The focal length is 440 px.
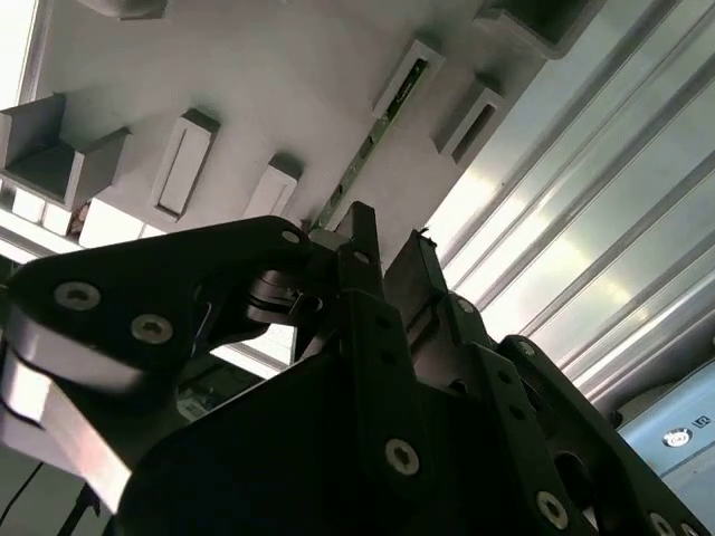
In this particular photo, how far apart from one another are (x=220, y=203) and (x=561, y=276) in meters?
0.204

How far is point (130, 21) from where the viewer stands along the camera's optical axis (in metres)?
0.198

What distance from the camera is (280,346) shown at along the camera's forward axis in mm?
306

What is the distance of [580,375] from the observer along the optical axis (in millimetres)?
307

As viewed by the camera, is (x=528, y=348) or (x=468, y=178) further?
(x=468, y=178)

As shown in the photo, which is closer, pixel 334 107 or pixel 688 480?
pixel 334 107

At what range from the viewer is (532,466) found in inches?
2.81

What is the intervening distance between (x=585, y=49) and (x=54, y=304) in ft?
0.755

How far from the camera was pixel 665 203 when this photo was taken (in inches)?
9.42

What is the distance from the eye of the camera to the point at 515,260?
0.263 meters

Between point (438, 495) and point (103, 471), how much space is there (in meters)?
0.049

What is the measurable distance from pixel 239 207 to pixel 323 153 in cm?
5.6

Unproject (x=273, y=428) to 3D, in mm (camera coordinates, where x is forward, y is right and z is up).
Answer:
(67, -12, -25)

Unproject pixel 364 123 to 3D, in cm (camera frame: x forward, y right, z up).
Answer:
(21.7, 0.4, 7.0)

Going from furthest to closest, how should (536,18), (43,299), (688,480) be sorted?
(688,480)
(536,18)
(43,299)

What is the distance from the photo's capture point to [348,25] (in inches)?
7.68

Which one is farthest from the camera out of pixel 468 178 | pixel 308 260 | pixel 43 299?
pixel 468 178

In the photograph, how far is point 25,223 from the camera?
26.4 centimetres

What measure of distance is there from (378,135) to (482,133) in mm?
49

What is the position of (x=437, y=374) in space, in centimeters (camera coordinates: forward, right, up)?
(10.8, 2.0, -2.7)

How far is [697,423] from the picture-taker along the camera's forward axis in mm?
269

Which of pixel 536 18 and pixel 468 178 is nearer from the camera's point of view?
pixel 536 18
